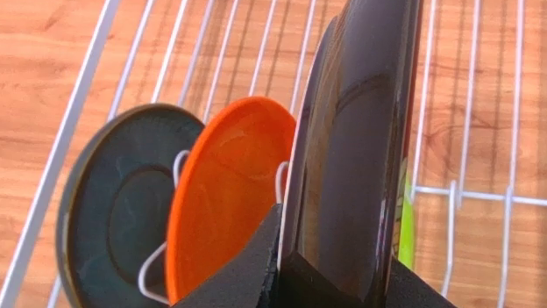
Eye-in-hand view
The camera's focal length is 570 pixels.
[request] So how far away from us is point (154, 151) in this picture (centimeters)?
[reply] ~32.8 centimeters.
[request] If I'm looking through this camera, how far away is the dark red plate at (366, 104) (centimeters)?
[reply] ~9.1 centimeters.
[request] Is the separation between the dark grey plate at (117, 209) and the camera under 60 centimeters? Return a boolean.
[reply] True
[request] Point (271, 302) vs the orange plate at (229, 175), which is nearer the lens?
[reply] Point (271, 302).
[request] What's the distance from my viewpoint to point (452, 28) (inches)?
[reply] ~16.6 inches.
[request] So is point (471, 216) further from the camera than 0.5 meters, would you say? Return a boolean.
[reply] False
